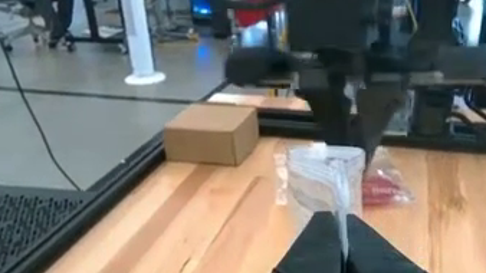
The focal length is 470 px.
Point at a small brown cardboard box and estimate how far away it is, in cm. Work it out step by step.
Position in the image: (212, 132)
Edge pixels: (164, 130), (257, 137)
Size in pixels = √((257 - 164)² + (137 - 130)²) = 93 px
Physical size ≈ 13.2 cm
Distance = focal length × physical size / size in pixels = 470 × 13.2 / 93 = 66.7 cm
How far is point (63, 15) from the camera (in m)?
4.340
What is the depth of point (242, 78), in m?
0.333
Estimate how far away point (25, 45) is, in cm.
482.8
